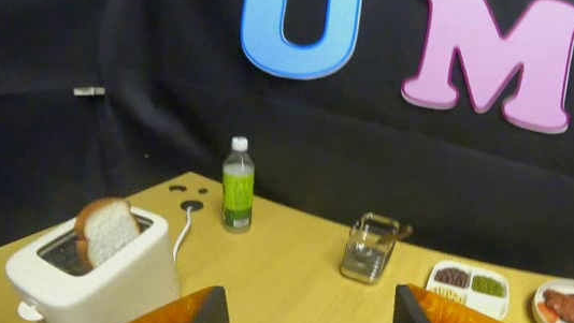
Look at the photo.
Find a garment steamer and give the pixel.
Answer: Not in frame
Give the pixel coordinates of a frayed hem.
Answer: Can't see any frayed hem
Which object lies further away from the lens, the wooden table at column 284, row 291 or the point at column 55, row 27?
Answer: The point at column 55, row 27
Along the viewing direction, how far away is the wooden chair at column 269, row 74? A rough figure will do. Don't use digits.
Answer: No wooden chair in this image
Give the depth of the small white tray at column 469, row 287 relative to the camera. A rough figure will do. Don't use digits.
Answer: Five hundred thirteen millimetres
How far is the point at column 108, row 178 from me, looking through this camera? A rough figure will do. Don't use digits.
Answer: One thousand seven millimetres
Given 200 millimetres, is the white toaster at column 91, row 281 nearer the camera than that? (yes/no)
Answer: No
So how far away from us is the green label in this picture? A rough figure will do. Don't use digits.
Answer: Six hundred fifty-four millimetres
